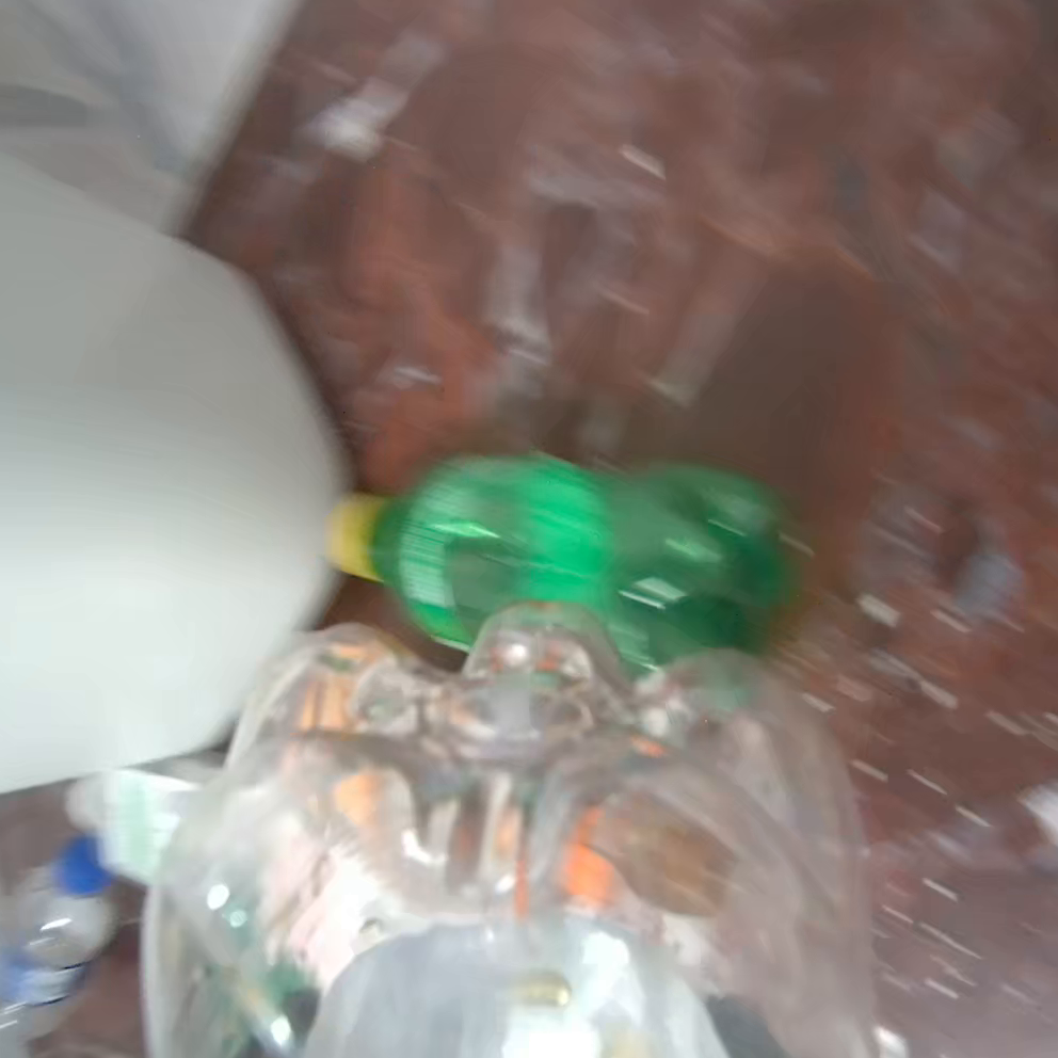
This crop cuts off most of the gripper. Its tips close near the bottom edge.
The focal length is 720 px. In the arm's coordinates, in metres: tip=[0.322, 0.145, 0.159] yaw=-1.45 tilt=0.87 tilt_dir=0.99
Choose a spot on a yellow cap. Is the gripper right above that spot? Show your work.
Yellow cap: pixel (354, 517)
Going straight down, the gripper lands at: (837, 831)
Offset right in the image ≈ -0.156 m
Offset up in the image ≈ 0.095 m
Image right, in the arm's axes = (cos(yaw), sin(yaw)) = (cos(-1.45), sin(-1.45)) = (0.121, -0.993)
Image up, in the arm's axes = (-sin(yaw), cos(yaw)) = (0.993, 0.121)
Move = offset right · image right + offset up · image up = -0.156 · (0.121, -0.993) + 0.095 · (0.993, 0.121) = (0.075, 0.166) m
Goal = tip + move = (0.322, 0.145) + (0.075, 0.166) = (0.397, 0.311) m
Distance to move = √(0.075² + 0.166²) = 0.182 m
Lined up (within 0.02 m)? 0.182 ≥ 0.02, so no
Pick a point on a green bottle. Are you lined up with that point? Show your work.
Green bottle: pixel (660, 548)
Going straight down, the gripper lands at: (837, 831)
Offset right in the image ≈ -0.025 m
Offset up in the image ≈ 0.071 m
Image right, in the arm's axes = (cos(yaw), sin(yaw)) = (cos(-1.45), sin(-1.45)) = (0.121, -0.993)
Image up, in the arm's axes = (-sin(yaw), cos(yaw)) = (0.993, 0.121)
Move = offset right · image right + offset up · image up = -0.025 · (0.121, -0.993) + 0.071 · (0.993, 0.121) = (0.067, 0.033) m
Goal = tip + move = (0.322, 0.145) + (0.067, 0.033) = (0.389, 0.178) m
Distance to move = √(0.067² + 0.033²) = 0.075 m
Lined up (within 0.02 m)? 0.075 ≥ 0.02, so no
